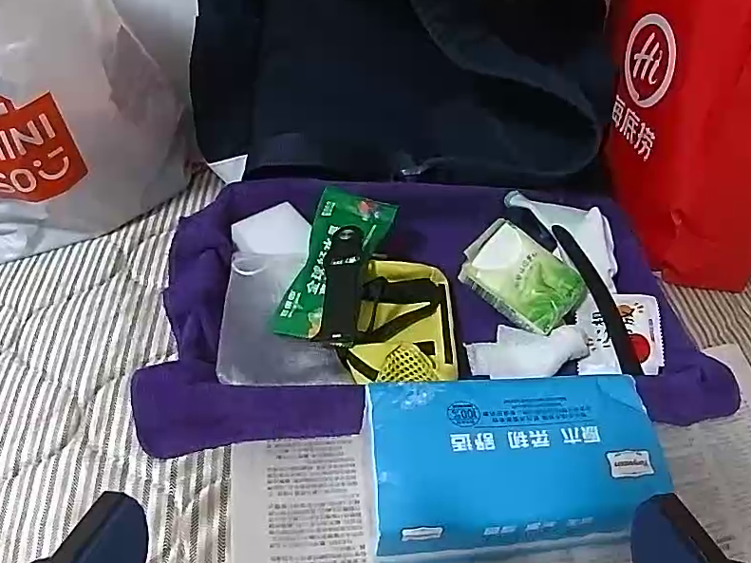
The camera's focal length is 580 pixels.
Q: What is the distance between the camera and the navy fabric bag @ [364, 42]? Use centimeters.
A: ~46.6 centimeters
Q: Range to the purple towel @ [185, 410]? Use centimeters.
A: ~31.6 centimeters
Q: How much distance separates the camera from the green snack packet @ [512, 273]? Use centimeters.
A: ~39.0 centimeters
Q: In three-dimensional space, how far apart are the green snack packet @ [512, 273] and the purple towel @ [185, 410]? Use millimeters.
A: ~229 millimeters
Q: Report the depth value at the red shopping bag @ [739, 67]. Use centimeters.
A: ~32.3 centimeters
